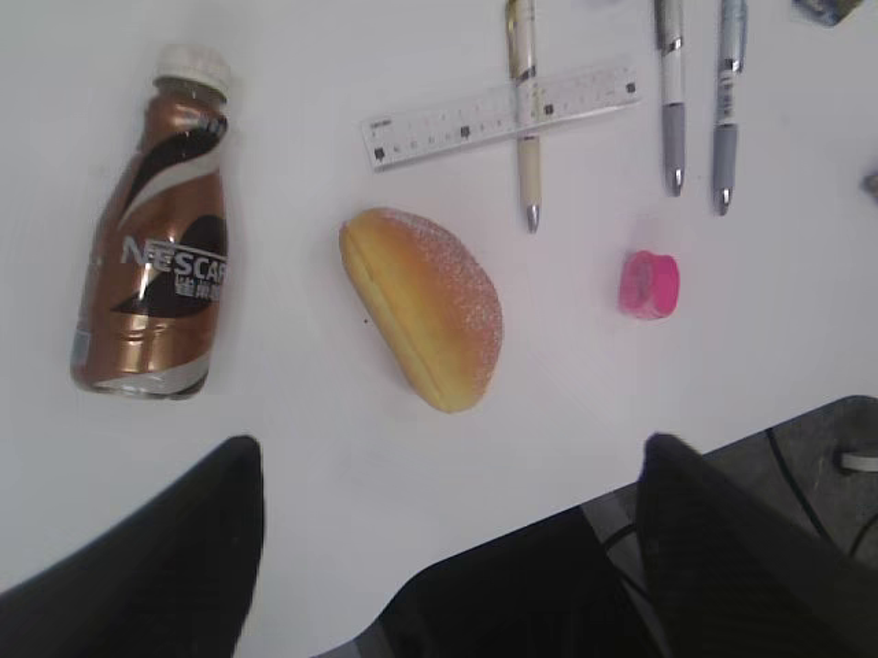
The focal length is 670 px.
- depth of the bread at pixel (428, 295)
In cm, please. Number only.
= 32.2
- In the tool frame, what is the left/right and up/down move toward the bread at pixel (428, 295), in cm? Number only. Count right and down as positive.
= (-0.9, 3.8)
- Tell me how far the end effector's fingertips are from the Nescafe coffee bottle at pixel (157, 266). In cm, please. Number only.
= 21.8
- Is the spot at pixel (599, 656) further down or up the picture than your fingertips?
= down
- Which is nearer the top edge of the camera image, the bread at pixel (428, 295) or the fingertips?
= the bread at pixel (428, 295)
